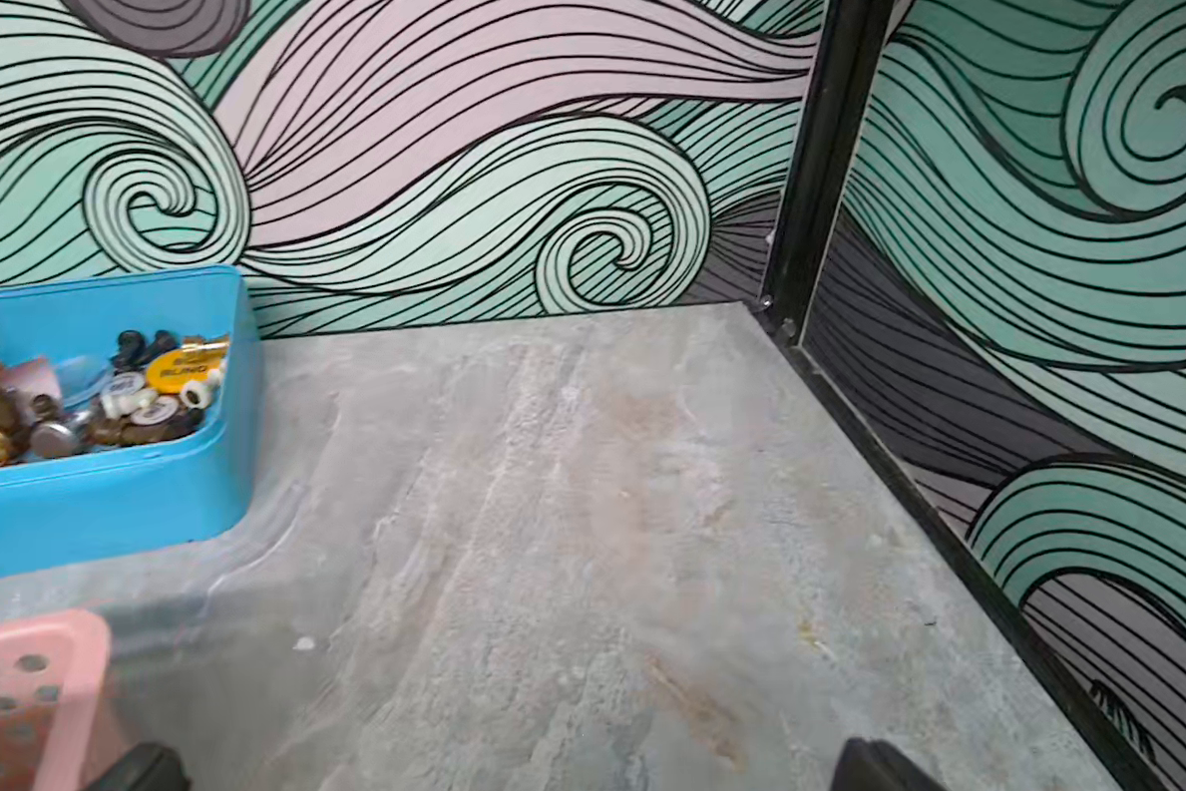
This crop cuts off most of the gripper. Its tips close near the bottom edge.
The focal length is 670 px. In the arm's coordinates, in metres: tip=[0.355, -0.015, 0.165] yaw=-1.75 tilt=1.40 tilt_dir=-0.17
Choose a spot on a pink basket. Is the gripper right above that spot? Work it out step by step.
Pink basket: pixel (7, 683)
Going straight down, the gripper lands: below the picture
Offset right in the picture: about -0.164 m
Offset up in the picture: about 0.074 m
Picture right, in the arm's axes = (cos(yaw), sin(yaw)) = (cos(-1.75), sin(-1.75)) = (-0.178, -0.984)
Picture up, in the arm's axes = (-sin(yaw), cos(yaw)) = (0.984, -0.178)
Move = offset right * picture right + offset up * picture up = -0.164 * (-0.178, -0.984) + 0.074 * (0.984, -0.178) = (0.102, 0.148) m
New position = tip + move = (0.355, -0.015) + (0.102, 0.148) = (0.457, 0.133) m
Distance to move = sqrt(0.102^2 + 0.148^2) = 0.180 m
Lined up (within 0.02 m)? 0.180 >= 0.02, so no
